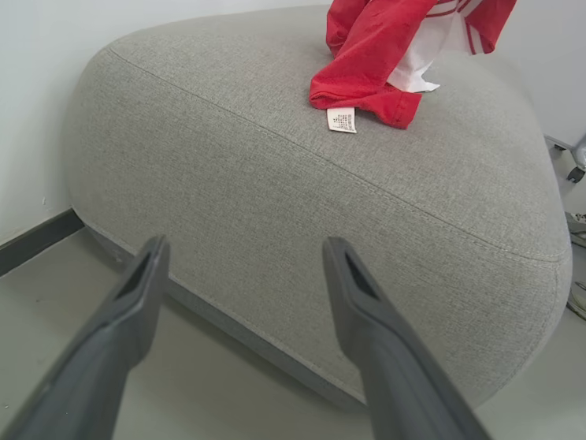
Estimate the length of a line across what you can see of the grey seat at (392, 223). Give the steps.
True size: about 51.8 cm
Endpoints: (65, 131), (570, 273)
Size in the image = sqrt((570 - 65)^2 + (273 - 131)^2) = 525 px
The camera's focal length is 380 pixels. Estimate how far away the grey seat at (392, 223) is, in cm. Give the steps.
Depth = focal length * true size / size in the image = 380 * 51.8 / 525 = 37.5 cm
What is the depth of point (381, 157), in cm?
33.4
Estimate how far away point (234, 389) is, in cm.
48.0
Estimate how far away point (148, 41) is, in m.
0.409
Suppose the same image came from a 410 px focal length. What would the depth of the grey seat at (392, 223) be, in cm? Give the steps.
Depth = focal length * true size / size in the image = 410 * 51.8 / 525 = 40.5 cm
